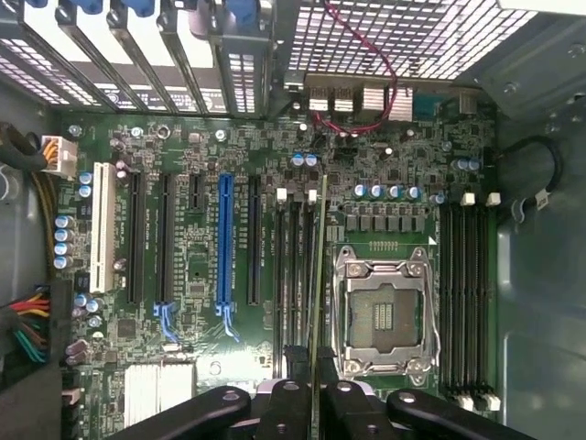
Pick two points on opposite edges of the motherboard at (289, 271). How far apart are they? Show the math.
Physical size ≈ 27.4 cm
Edge pixels: (60, 277), (442, 268)
Apparent size = √((442 − 60)² + (277 − 268)²) = 382 px
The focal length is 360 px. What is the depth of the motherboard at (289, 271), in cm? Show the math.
Distance = focal length × physical size ÷ apparent size = 360 × 27.4 ÷ 382 = 25.8 cm
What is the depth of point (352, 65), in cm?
22.0
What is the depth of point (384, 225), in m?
0.264
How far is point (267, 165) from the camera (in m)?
0.262
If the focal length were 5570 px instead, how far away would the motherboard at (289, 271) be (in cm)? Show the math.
Distance = focal length × physical size ÷ apparent size = 5570 × 27.4 ÷ 382 = 399.5 cm
